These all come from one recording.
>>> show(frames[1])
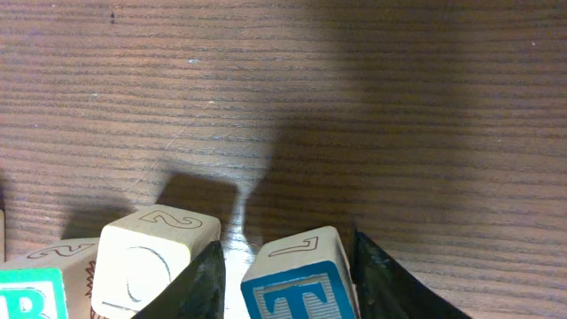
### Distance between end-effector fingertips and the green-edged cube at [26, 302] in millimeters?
84 mm

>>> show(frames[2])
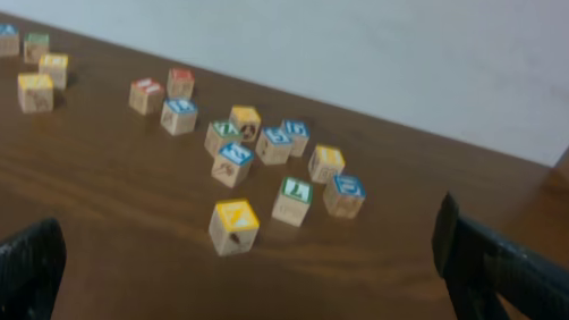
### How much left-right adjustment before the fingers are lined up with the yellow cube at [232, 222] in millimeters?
12 mm to the left

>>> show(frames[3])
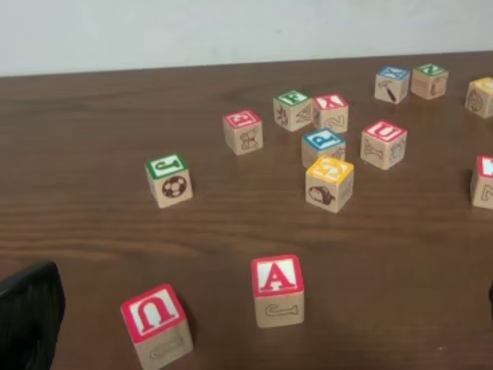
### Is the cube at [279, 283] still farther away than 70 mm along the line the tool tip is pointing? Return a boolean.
True

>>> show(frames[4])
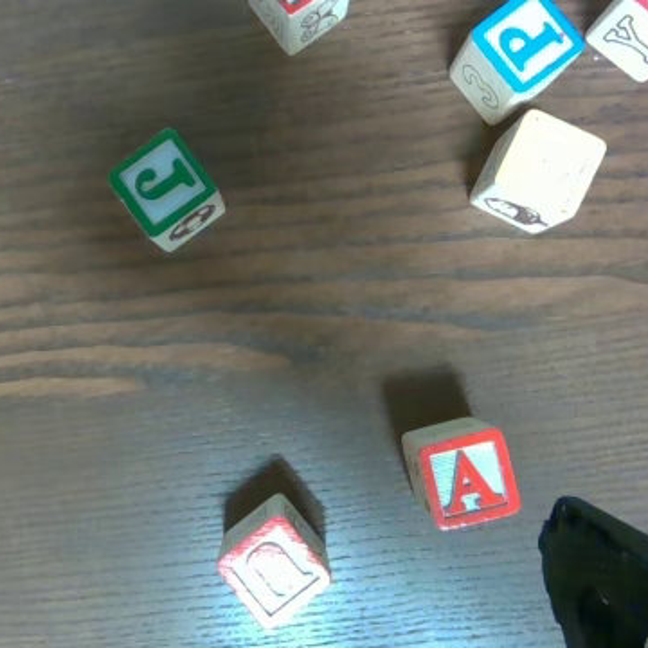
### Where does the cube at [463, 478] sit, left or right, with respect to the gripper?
Right

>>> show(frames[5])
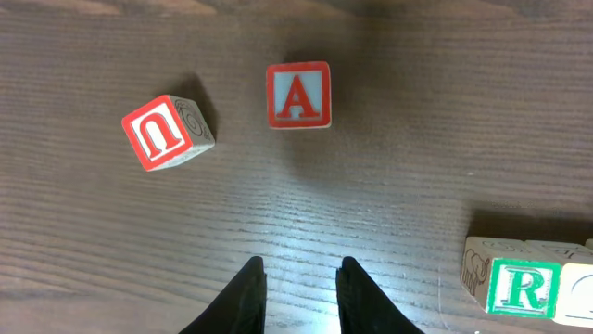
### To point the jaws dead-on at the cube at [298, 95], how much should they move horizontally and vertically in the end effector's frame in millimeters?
1 mm to the right / 40 mm up

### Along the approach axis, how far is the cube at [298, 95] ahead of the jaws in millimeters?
71 mm

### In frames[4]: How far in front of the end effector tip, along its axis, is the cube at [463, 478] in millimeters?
85 mm

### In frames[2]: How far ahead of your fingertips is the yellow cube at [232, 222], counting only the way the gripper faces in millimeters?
163 mm

